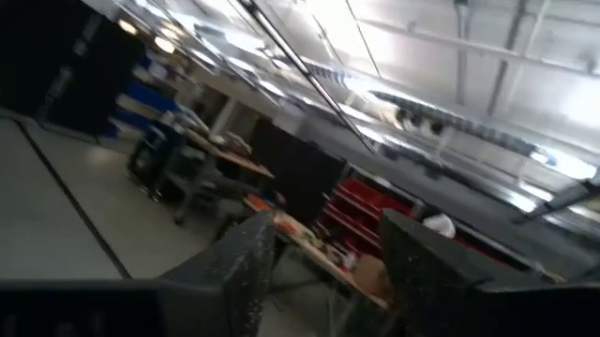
In this image, the depth of the spot at pixel x=553, y=177 is roughly 3.7 m.
The estimated depth of the spot at pixel x=307, y=51 from the camera is 4.6 m.
Judging by eye, the spot at pixel x=492, y=47 is 2.7 m from the camera.
